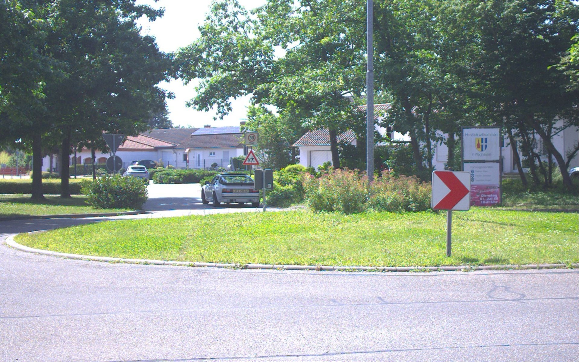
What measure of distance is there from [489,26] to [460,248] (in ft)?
75.6

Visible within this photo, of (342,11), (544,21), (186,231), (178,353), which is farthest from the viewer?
(342,11)

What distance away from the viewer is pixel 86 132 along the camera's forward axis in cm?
4717

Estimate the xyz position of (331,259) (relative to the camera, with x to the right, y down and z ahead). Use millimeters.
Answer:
(573, 1074, 13520)

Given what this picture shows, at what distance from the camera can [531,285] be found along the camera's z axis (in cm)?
1170

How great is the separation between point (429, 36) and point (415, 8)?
4733 millimetres

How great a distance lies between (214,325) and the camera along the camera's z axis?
9.12m

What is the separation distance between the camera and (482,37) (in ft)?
124

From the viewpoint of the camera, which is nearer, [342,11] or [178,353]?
[178,353]

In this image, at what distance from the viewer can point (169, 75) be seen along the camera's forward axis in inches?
1591

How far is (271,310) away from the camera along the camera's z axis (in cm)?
1008

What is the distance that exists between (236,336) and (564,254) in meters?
6.85

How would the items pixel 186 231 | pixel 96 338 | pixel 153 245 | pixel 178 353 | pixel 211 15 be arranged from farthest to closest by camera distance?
pixel 211 15 > pixel 186 231 > pixel 153 245 > pixel 96 338 > pixel 178 353

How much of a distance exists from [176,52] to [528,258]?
29199 millimetres

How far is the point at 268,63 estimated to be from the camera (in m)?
43.0

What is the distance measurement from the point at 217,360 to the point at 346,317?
7.12ft

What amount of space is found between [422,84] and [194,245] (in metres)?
22.0

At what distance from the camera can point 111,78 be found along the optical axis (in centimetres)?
4070

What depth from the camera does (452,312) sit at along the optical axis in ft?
32.6

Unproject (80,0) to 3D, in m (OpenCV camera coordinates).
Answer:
(-8.09, -6.87, 40.40)

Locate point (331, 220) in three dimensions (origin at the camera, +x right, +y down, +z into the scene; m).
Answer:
(0.76, 0.75, 17.93)

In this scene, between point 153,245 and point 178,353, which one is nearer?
point 178,353

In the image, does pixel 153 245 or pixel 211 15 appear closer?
pixel 153 245
